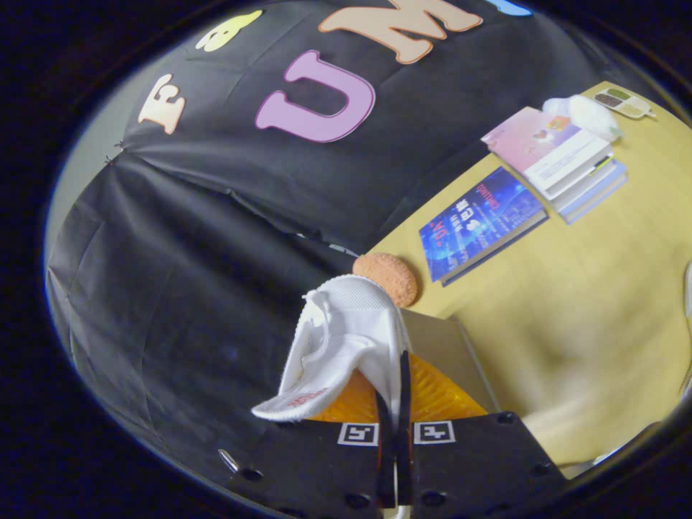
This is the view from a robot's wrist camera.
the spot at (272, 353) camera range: 633 millimetres.
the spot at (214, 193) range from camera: 759 millimetres.
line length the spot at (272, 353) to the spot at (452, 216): 644 millimetres.
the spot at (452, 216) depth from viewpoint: 470 millimetres.
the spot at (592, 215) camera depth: 213 millimetres.
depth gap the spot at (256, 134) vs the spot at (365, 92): 131 millimetres.
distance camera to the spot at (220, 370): 523 millimetres.
